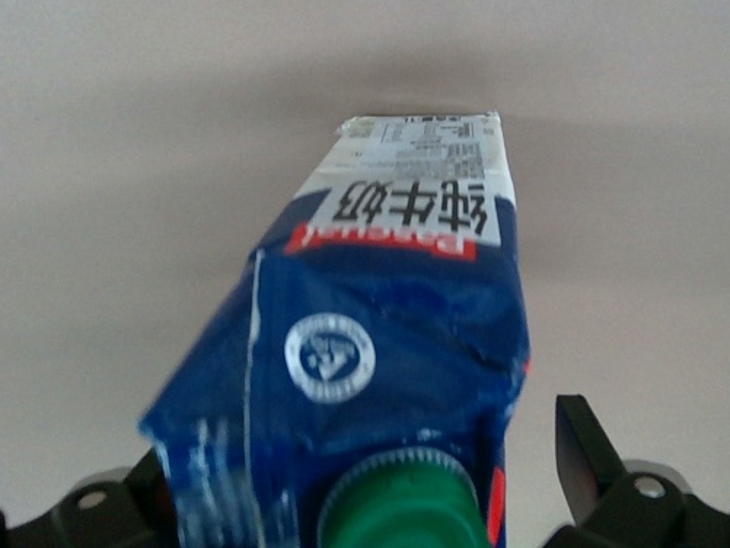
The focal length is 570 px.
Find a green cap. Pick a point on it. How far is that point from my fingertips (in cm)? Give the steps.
Where the fingertips would meet: at (390, 405), depth ≈ 16.4 cm
Green cap: at (402, 497), depth ≈ 9.7 cm
Ahead = object depth - fingertip depth = 9.7 - 16.4 = -6.7 cm
Right of the fingertips ≈ 0.7 cm
Down from the fingertips ≈ -0.8 cm
Straight-line distance = sqrt(ahead^2 + right^2 + down^2) = sqrt((-6.7)^2 + 0.7^2 + (-0.8)^2) = 6.8 cm
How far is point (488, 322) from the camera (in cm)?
11.8
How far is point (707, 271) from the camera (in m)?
0.292
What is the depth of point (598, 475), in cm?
11.3
